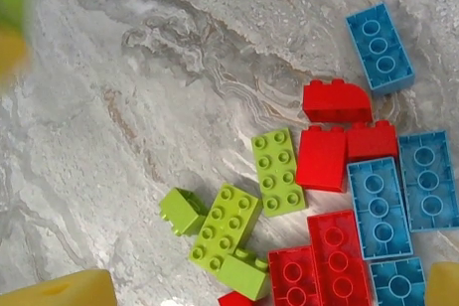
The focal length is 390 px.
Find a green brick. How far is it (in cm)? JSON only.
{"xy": [276, 164], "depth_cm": 29.7}
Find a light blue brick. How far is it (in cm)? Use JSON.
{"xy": [388, 70], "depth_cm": 28.5}
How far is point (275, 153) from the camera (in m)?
0.300
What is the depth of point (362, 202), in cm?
26.4
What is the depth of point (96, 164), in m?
0.361
